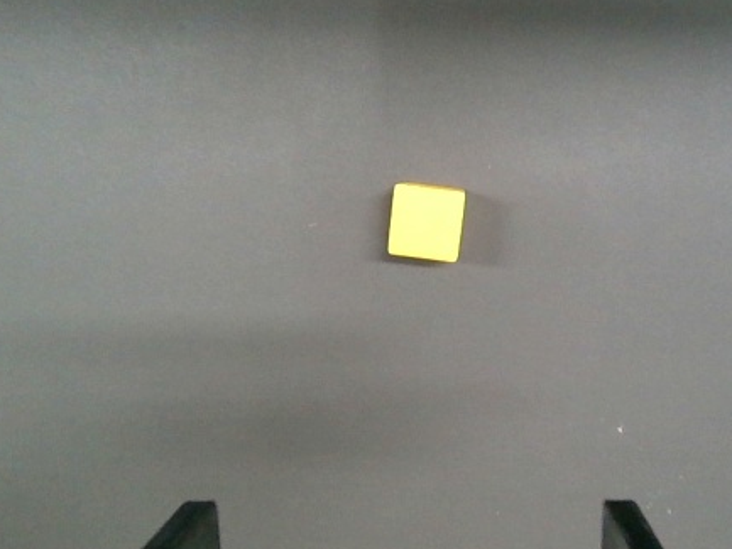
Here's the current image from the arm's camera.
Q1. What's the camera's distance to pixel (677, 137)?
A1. 474 mm.

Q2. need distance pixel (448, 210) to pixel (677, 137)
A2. 188 mm.

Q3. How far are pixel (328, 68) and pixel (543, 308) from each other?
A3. 247 mm.

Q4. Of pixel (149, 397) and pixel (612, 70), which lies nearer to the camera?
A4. Pixel (612, 70).

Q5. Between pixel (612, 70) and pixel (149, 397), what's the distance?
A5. 452 mm.

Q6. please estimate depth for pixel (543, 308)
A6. 507 mm.

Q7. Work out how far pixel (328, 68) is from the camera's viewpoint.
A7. 502 mm.

